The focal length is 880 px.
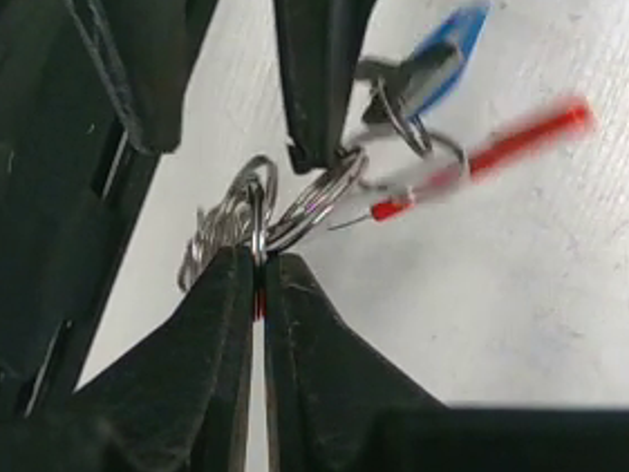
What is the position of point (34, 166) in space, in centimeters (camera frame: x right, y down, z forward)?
(-12.1, -3.0, 37.5)

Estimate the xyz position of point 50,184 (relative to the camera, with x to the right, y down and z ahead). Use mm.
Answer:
(-114, -22, 375)

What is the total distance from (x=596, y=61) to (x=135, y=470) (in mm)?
316

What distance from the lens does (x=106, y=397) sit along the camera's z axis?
0.09m

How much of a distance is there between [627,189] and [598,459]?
315 millimetres

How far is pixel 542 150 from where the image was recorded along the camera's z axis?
33.4 centimetres

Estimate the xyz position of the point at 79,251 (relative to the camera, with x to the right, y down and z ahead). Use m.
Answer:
(-0.101, 0.006, 0.377)

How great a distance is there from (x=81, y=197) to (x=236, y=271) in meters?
0.26

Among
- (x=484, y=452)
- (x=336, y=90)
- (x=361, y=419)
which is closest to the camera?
(x=484, y=452)

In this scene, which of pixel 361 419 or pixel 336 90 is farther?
pixel 336 90

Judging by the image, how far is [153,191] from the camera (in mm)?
366

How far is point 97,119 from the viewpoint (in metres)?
0.37

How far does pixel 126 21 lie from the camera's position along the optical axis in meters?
0.14

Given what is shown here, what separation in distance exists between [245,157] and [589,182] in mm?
133

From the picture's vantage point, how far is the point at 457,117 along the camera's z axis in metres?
0.34

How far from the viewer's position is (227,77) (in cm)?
35.6

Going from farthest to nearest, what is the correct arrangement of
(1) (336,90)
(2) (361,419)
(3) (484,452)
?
(1) (336,90) → (2) (361,419) → (3) (484,452)

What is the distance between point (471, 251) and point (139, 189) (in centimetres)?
13.9

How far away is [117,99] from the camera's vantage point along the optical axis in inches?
5.76

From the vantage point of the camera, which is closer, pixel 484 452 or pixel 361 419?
pixel 484 452

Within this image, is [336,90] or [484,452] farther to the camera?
[336,90]

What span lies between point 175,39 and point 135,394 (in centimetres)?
8.6

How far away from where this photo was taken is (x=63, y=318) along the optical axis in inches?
15.04
